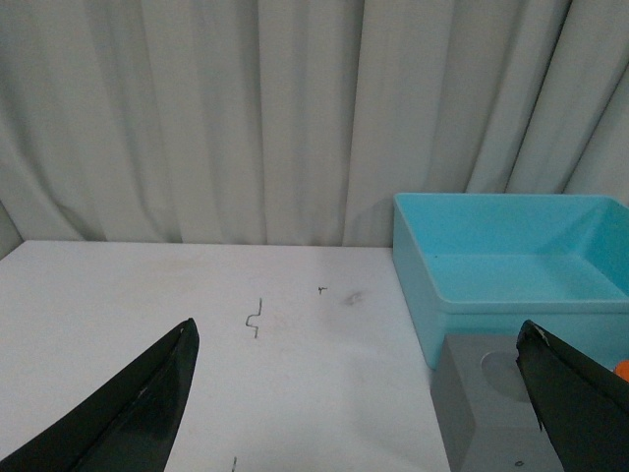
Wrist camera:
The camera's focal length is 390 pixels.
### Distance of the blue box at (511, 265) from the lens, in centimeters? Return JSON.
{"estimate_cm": 58.1}

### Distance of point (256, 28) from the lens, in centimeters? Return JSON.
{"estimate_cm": 45.4}

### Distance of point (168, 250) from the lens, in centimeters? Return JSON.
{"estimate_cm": 61.3}

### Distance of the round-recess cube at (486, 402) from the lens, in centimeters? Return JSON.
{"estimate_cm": 29.0}

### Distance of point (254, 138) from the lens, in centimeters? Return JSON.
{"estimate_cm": 52.3}

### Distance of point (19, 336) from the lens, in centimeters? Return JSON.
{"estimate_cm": 45.8}

